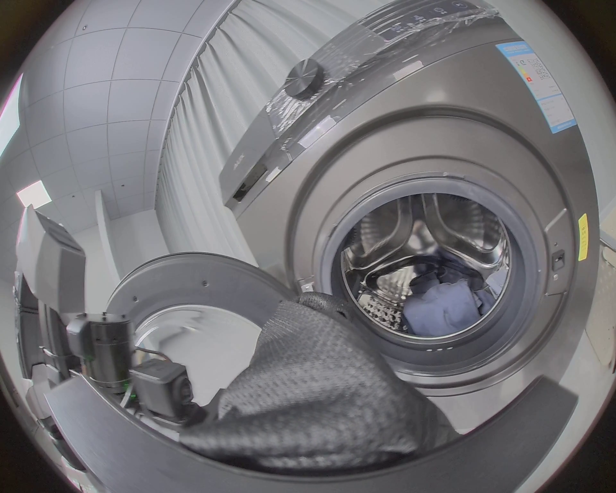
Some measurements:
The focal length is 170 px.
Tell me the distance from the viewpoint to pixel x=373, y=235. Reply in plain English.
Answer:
19.7 inches from the camera.
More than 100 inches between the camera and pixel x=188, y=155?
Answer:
No
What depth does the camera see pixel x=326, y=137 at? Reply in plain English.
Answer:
The depth is 7.2 inches.
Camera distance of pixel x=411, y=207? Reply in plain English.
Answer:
15.6 inches from the camera.
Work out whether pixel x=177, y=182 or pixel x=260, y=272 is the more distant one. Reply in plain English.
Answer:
Pixel x=177, y=182, by depth.
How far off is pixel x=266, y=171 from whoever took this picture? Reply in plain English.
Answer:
It's 10.0 inches away.
